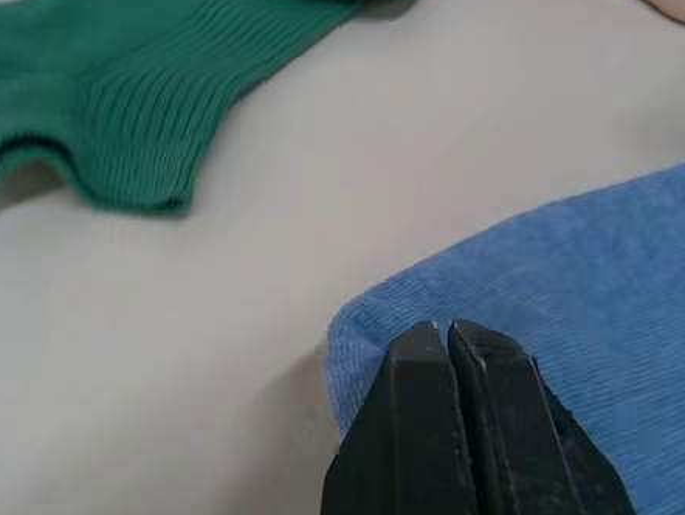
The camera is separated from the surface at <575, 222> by 12.9 cm.
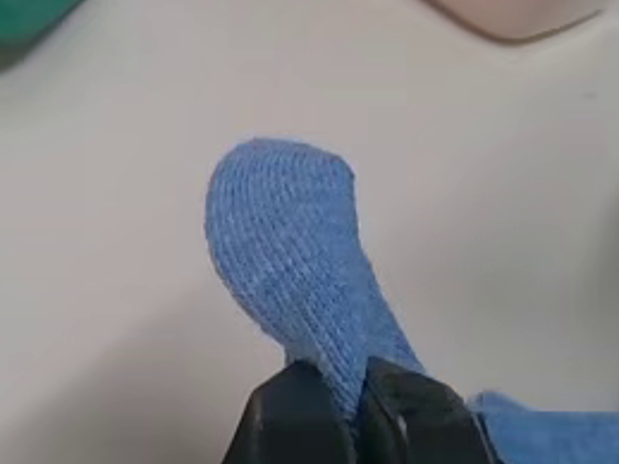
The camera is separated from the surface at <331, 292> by 9.8 cm.
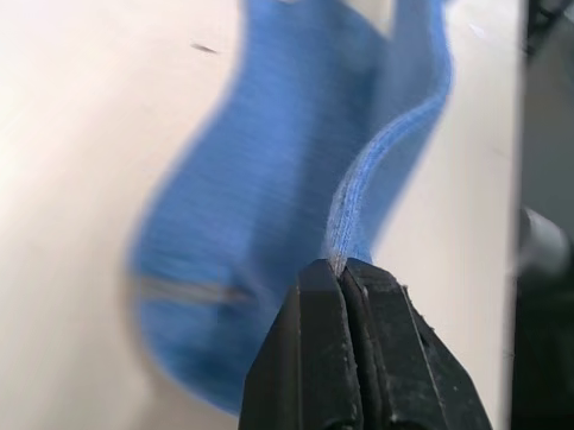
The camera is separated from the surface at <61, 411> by 12.3 cm.
